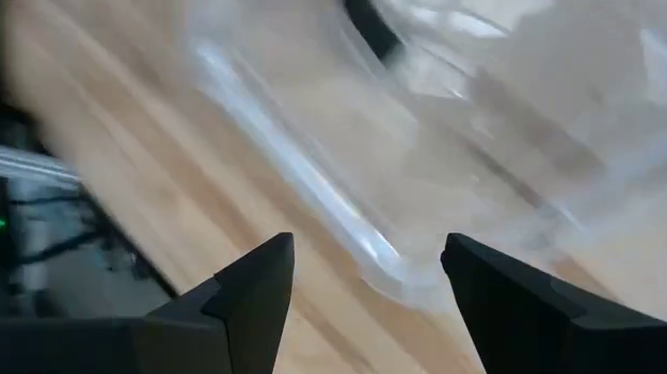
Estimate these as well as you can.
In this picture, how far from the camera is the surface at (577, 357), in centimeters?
roughly 5 centimeters
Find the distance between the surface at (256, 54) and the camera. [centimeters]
roughly 17 centimeters
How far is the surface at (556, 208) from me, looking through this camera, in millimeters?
roughly 126 millimeters
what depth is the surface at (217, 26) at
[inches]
roughly 7 inches
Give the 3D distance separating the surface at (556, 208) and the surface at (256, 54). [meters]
roughly 0.15 meters
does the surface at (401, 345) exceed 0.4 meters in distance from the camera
nope
